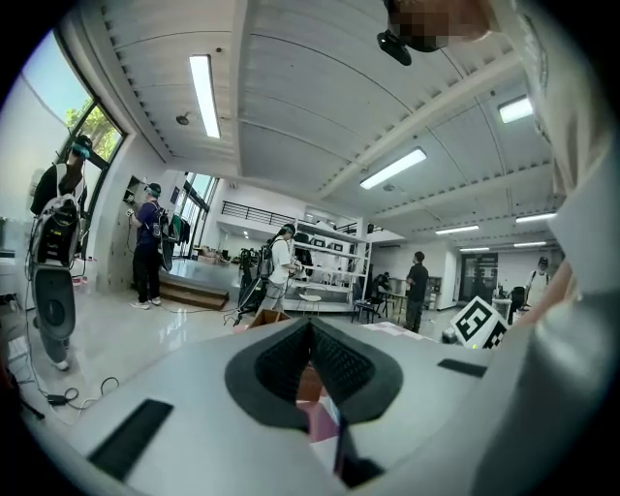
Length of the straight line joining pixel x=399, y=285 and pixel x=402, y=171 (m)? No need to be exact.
My estimate is 4.3 meters.
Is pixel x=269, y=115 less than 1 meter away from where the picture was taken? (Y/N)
N
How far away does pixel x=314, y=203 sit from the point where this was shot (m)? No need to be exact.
Pixel x=314, y=203 sits about 3.8 meters away.
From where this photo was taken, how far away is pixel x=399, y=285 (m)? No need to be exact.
Looks like 4.9 meters.
